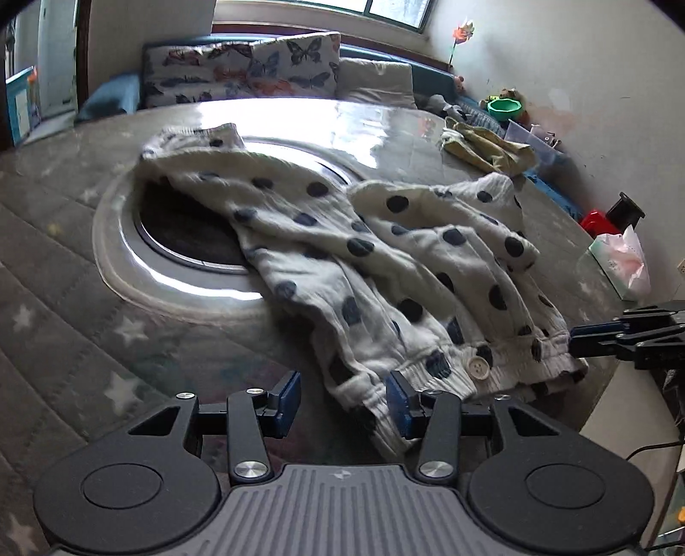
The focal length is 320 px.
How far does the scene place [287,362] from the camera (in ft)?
0.63

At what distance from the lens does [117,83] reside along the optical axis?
93.1 cm

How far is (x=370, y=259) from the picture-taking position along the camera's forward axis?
0.758ft

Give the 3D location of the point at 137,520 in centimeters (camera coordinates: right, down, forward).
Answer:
(-3.8, 4.0, 3.8)

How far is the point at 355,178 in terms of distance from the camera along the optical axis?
1.242 feet

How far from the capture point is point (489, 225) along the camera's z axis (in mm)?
271

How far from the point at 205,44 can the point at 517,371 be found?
2.06 meters

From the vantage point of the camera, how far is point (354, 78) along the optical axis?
1719 millimetres

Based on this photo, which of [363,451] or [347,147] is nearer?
[363,451]

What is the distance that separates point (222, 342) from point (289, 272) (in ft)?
0.21

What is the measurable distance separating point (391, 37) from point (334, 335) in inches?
130.45

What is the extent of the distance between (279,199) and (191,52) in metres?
1.72

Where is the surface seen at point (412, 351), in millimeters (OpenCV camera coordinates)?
(40, 30, 185)

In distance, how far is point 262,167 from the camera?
0.29 meters

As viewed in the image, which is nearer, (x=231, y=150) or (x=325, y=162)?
(x=231, y=150)

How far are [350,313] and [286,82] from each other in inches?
74.50

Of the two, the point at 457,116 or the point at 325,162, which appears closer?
the point at 325,162

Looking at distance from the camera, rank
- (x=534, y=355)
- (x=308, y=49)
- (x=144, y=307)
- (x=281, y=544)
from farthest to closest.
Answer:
(x=308, y=49)
(x=534, y=355)
(x=144, y=307)
(x=281, y=544)

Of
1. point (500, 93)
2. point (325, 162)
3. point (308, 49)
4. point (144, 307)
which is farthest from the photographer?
point (500, 93)

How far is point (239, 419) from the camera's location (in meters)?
0.08

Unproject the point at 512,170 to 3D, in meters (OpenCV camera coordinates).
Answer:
(0.340, -0.266, 0.547)

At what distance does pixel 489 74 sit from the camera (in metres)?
2.01

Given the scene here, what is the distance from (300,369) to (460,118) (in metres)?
2.51
